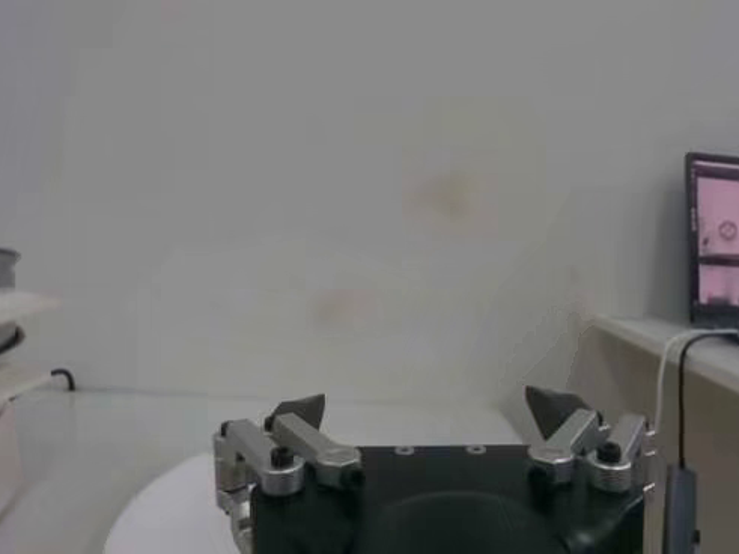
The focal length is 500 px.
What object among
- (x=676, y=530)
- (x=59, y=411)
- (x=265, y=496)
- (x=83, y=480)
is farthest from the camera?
(x=59, y=411)

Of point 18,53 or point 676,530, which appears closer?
point 676,530

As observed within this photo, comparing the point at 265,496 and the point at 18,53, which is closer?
the point at 265,496

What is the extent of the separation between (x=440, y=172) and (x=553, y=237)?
195mm

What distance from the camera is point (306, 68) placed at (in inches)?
27.10

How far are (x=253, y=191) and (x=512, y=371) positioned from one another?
46.4cm

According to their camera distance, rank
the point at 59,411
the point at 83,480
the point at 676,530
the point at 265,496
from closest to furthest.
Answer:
the point at 265,496 → the point at 676,530 → the point at 83,480 → the point at 59,411

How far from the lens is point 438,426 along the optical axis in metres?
0.673

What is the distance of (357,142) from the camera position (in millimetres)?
702

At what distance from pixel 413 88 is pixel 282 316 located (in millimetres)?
372

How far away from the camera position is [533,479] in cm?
14.7

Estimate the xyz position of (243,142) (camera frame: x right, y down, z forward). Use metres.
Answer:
(-0.172, -0.185, 0.702)

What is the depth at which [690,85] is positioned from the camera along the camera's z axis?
2.290 feet

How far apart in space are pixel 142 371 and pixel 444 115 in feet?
1.853

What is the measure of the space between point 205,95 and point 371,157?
0.777ft

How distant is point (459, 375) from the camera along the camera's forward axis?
2.461 ft

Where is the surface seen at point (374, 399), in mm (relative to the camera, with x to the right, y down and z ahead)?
(8, 185, 752)

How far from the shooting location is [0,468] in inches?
16.71

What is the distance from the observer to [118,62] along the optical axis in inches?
27.18

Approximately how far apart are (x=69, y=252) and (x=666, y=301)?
87.9 cm

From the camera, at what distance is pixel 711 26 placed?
27.00 inches

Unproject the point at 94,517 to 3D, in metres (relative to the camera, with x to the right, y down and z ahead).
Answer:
(-0.239, 0.209, 0.448)

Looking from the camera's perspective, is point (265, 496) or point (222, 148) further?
point (222, 148)
